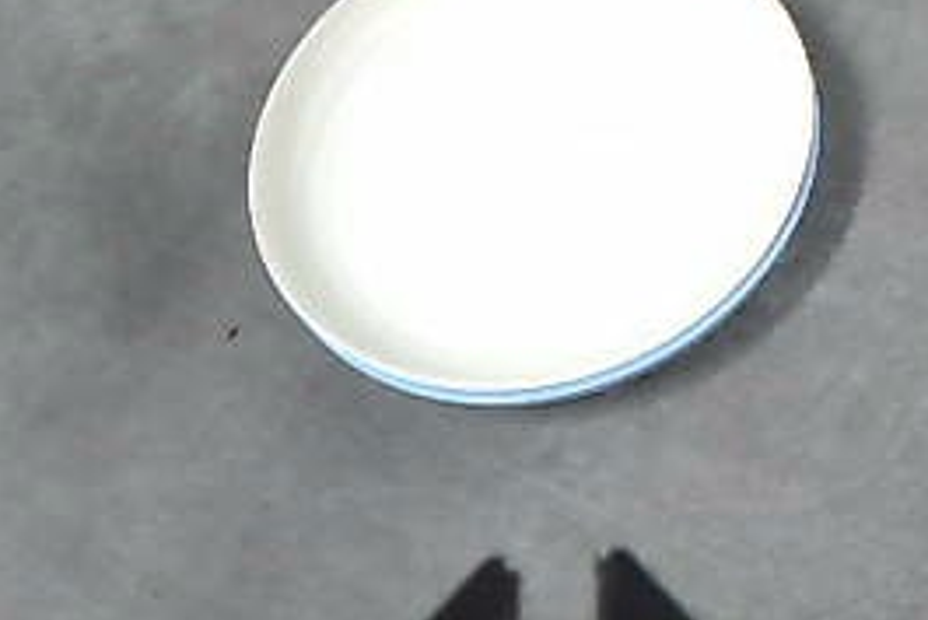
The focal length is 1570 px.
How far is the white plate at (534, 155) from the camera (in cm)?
54.4
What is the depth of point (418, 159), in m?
0.58
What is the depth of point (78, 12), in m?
0.69
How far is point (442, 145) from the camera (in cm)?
58.1
